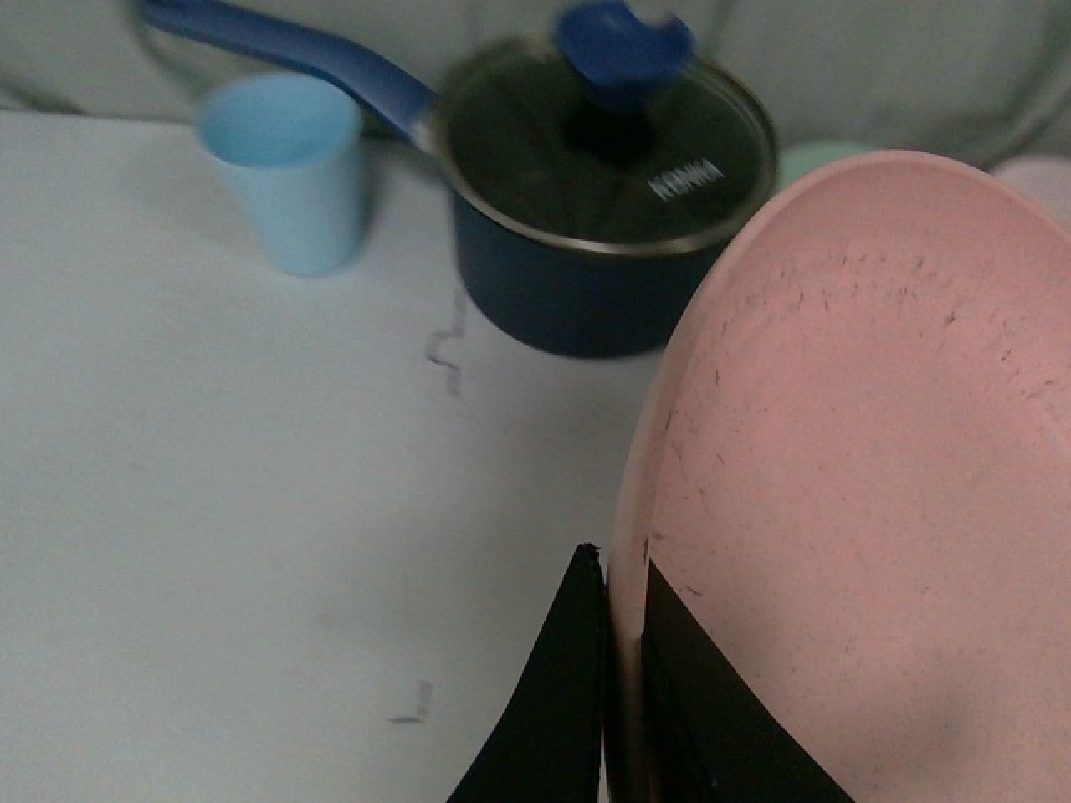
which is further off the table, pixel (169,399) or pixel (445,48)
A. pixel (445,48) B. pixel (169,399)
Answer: A.
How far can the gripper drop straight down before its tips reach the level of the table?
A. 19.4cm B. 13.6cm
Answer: A.
